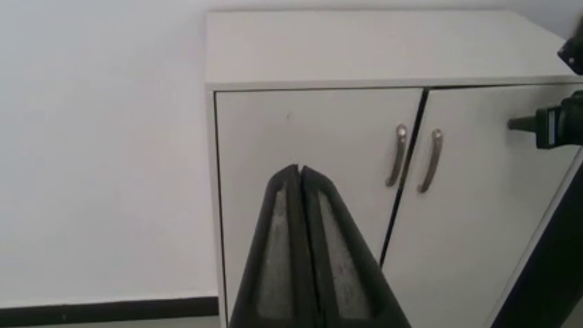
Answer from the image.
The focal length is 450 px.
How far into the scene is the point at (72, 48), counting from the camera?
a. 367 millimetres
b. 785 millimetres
b.

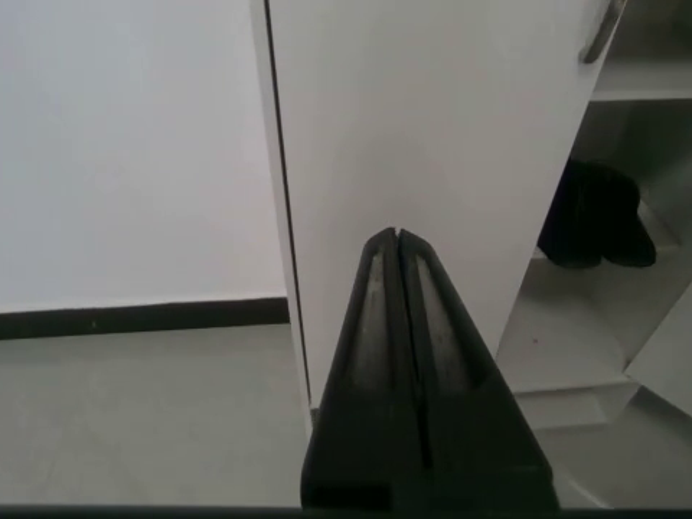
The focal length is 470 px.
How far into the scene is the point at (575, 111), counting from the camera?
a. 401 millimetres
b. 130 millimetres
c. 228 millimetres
a.

